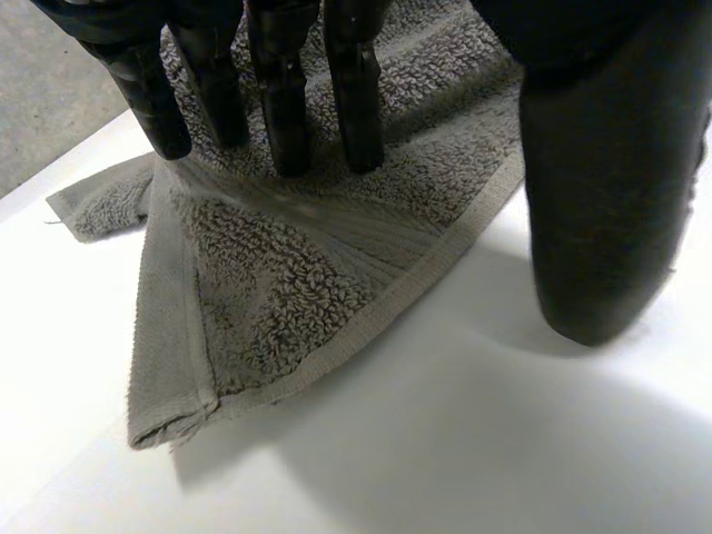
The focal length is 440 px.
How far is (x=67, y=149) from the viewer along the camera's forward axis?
55.5 cm

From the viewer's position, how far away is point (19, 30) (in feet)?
1.627

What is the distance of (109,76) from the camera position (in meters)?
0.560

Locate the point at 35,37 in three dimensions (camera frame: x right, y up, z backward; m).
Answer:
(-0.376, 0.273, -0.506)

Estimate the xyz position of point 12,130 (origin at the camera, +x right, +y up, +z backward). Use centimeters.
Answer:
(-41.2, 16.8, -51.8)

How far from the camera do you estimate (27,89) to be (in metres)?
0.516

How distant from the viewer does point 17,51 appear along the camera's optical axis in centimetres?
50.0

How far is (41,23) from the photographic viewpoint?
506mm

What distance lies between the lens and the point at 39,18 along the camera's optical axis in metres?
0.504

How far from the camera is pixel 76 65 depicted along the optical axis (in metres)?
0.537

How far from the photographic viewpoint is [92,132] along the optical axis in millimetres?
566
